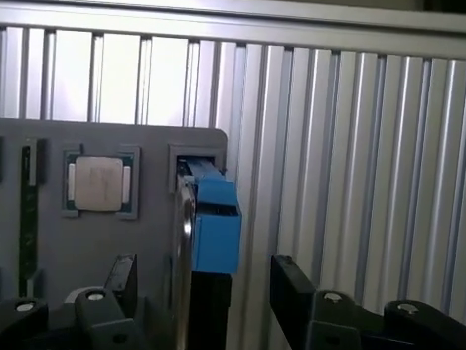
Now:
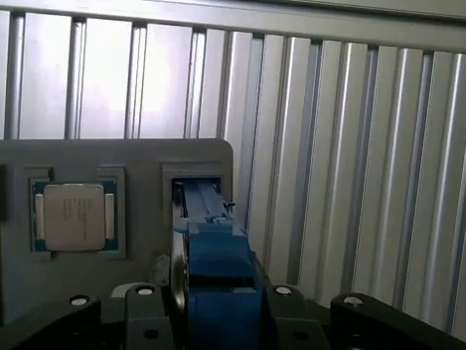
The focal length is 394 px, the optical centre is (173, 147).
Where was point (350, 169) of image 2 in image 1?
[317, 151]
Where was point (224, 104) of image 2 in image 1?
[213, 100]
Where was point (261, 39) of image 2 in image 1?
[244, 47]
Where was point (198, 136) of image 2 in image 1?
[193, 125]
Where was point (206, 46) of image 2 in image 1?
[199, 53]
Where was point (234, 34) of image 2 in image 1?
[223, 44]
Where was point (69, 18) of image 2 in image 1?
[90, 33]
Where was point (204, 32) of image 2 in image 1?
[198, 42]
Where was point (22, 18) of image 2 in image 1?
[53, 34]
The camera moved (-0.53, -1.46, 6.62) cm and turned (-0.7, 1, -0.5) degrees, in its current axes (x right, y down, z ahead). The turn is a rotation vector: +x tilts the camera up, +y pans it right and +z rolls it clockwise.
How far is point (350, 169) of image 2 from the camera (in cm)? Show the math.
In image 1: (317, 151)
Lens distortion: small
Without the rotation = (317, 151) rotated by (0.7, -1, 0.5) degrees = (309, 147)
Parallax in x = 309 - 350 = -41 px
Pixels from centre = 309 - 173 = 136 px
Depth = (focal length * move right - pixels from centre * move ahead) / parallax = (394 * (-0.53) - 136 * 6.62) / (-41) = (-208.82 - 900.32) / (-41) = -1109.14 / (-41) = 27.1 cm
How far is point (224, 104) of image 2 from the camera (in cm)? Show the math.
In image 1: (213, 100)
Lens distortion: small
Without the rotation = (213, 100) rotated by (0.7, -1, 0.5) degrees = (207, 96)
Parallax in x = 207 - 224 = -17 px
Pixels from centre = 207 - 173 = 34 px
Depth = (focal length * move right - pixels from centre * move ahead) / parallax = (394 * (-0.53) - 34 * 6.62) / (-17) = (-208.82 - 225.08) / (-17) = -433.9 / (-17) = 25.5 cm
